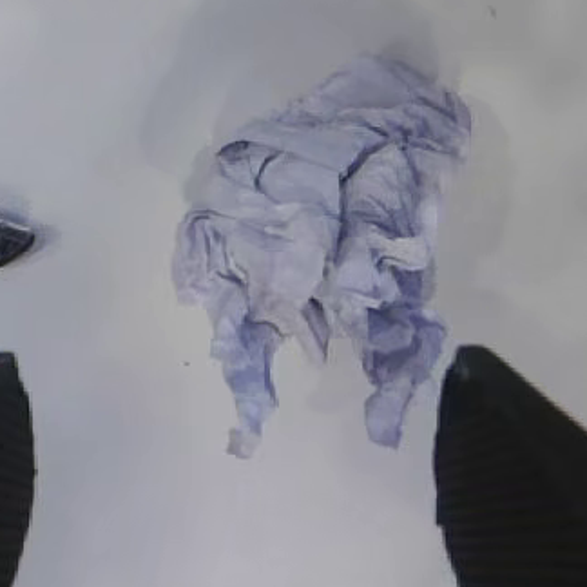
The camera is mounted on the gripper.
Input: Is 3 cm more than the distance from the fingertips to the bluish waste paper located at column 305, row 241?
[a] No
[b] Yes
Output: [a] No
